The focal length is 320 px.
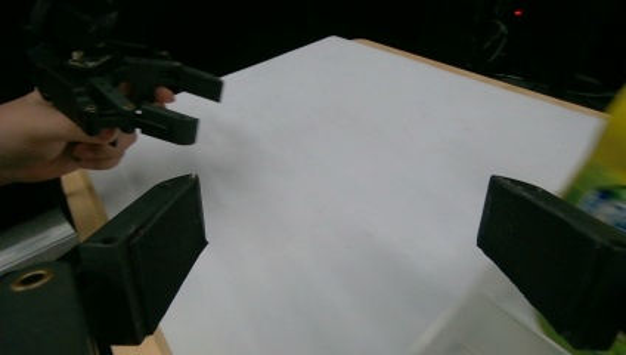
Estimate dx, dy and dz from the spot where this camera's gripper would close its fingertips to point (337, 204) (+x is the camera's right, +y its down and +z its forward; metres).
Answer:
(0.015, 0.020, 0.199)

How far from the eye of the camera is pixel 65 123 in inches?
9.30

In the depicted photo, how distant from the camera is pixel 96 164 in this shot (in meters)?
0.284

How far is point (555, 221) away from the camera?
0.229 ft

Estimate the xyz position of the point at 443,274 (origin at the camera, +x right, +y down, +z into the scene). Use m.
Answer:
(0.102, 0.075, 0.248)

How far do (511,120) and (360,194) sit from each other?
0.741ft

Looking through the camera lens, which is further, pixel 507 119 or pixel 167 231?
pixel 507 119

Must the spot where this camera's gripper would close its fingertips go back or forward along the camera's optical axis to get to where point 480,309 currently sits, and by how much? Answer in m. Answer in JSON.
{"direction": "forward", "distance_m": 0.067}

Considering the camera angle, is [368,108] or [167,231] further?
[368,108]

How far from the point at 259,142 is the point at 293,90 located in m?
0.135

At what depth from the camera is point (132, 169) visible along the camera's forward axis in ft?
1.236

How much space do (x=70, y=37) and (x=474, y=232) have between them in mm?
347

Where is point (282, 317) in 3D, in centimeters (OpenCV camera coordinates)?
(-2.2, 10.2, 23.4)

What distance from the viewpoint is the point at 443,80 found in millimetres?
481

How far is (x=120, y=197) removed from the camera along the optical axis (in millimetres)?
342

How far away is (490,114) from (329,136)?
0.676 ft

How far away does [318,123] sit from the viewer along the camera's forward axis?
16.53 inches

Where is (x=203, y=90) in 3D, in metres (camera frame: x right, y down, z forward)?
(-0.105, -0.082, 0.307)

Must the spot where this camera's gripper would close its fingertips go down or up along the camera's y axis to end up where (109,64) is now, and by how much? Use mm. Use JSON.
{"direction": "up", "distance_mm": 96}

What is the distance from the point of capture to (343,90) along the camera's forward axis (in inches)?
18.90

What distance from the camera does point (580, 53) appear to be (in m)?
1.366

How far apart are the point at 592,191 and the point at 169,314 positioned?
28.1cm

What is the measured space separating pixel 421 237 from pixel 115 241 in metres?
0.255

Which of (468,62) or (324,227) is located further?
(468,62)

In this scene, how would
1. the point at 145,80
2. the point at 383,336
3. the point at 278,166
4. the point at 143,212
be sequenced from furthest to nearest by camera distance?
the point at 278,166 → the point at 145,80 → the point at 383,336 → the point at 143,212

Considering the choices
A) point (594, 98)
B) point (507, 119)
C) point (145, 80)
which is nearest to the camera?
point (145, 80)

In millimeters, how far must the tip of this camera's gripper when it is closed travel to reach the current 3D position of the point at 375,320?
153
